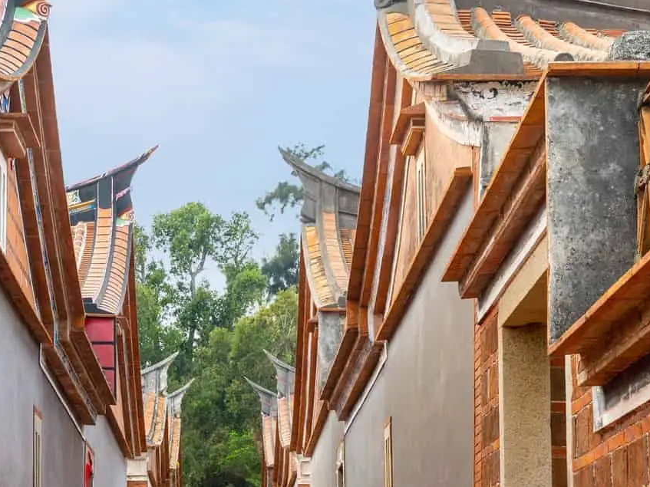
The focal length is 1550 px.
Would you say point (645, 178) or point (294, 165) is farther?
point (294, 165)

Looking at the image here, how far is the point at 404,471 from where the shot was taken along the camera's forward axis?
12167 mm

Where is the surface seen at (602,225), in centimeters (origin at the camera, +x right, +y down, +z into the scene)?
(105, -7, 598)

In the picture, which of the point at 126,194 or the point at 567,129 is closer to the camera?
the point at 567,129

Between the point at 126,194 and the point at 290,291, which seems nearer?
the point at 126,194

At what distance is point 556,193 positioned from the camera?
231 inches

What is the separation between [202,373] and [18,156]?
41.7 metres

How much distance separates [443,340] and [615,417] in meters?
4.43

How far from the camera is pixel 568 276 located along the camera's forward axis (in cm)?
593

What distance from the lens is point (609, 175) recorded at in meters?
6.00

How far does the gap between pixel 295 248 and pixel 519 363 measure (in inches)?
2259

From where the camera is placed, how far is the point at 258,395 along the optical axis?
161 ft

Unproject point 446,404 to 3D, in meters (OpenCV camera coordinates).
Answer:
(0.77, 1.03, 9.92)

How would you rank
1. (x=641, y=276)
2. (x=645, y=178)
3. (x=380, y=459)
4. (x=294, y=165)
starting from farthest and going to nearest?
(x=294, y=165)
(x=380, y=459)
(x=645, y=178)
(x=641, y=276)

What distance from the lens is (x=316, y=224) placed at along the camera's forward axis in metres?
22.3

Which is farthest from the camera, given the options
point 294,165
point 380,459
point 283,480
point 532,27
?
point 283,480

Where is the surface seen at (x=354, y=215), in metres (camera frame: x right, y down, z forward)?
(0.42, -0.39, 22.30)

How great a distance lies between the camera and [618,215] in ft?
19.7

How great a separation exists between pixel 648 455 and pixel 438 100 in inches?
170

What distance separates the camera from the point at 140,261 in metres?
63.0

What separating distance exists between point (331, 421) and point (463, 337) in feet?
36.7

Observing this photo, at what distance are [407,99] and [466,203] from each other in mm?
2596

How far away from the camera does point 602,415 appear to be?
5.90m
